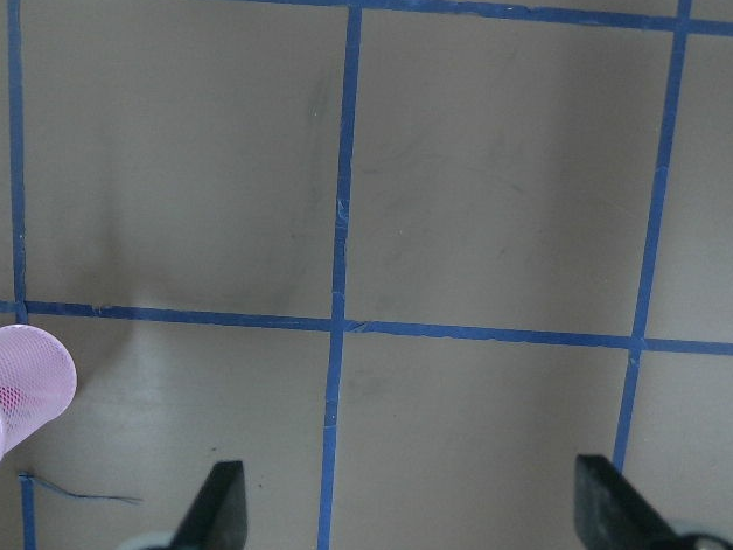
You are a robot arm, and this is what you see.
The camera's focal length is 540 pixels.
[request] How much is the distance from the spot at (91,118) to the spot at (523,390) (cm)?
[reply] Straight line: 38.9 centimetres.
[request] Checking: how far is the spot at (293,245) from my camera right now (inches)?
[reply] That's 16.3 inches.
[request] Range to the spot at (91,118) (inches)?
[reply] Close to 15.7 inches.
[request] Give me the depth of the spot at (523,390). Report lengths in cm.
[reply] 43.5 centimetres.
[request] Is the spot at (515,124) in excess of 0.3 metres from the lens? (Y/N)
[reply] Y.
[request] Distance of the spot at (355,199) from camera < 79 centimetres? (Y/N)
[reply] Y.
